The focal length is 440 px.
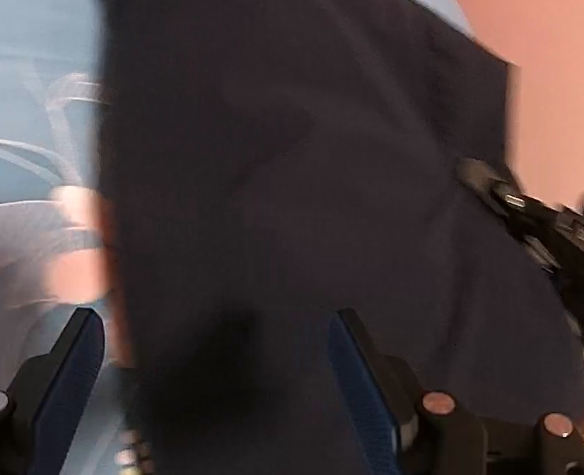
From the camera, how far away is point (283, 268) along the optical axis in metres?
0.166

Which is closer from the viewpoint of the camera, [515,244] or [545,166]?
[515,244]

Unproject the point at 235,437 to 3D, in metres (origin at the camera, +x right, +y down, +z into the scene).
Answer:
(-0.019, 0.075, 0.151)

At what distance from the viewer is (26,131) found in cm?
18.2

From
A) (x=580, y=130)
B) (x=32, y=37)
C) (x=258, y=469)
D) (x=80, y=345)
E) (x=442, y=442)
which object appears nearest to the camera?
(x=442, y=442)

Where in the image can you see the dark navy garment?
(292, 183)

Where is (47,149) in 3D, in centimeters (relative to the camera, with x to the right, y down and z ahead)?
(-11.9, -4.3, 18.7)

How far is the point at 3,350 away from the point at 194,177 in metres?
0.111

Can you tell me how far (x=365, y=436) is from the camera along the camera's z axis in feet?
0.291

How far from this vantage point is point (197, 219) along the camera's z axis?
0.167 m

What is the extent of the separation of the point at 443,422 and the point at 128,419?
152 millimetres

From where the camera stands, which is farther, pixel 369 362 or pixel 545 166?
pixel 545 166

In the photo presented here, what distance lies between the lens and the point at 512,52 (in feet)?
3.391

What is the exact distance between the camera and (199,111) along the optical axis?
177 mm

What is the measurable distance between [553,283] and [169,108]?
9.06 inches

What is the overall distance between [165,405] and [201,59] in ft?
0.485

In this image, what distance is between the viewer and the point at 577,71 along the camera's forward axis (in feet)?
2.926

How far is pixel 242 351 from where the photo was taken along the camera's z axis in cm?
15.7
